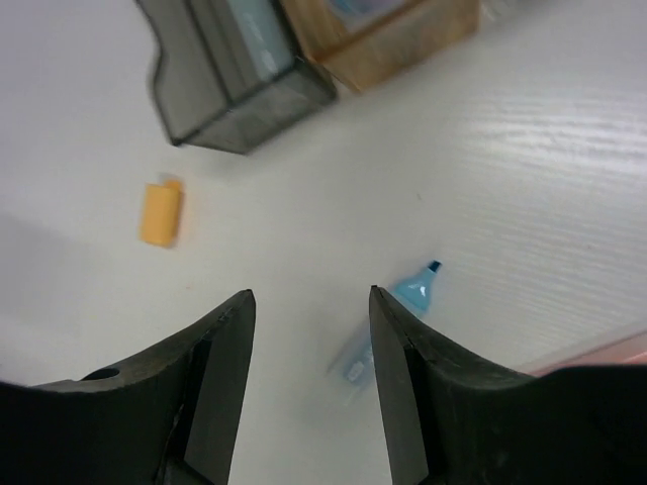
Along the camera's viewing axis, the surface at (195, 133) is 0.196 m out.
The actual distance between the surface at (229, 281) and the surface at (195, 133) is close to 0.107 m.
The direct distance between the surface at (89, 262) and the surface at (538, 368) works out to 0.319 m.
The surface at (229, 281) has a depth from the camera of 0.268 m.
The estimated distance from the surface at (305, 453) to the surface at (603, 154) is 0.239 m.
